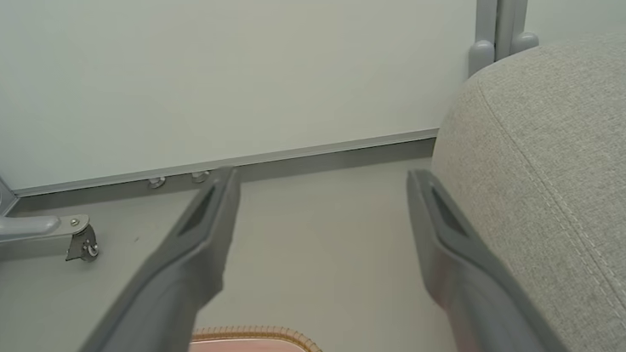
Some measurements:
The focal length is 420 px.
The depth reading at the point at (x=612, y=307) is 8 in.
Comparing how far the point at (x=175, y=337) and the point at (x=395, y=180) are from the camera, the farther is the point at (x=395, y=180).
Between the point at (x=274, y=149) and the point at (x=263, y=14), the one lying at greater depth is the point at (x=274, y=149).
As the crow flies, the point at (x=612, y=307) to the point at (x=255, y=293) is 21 in.
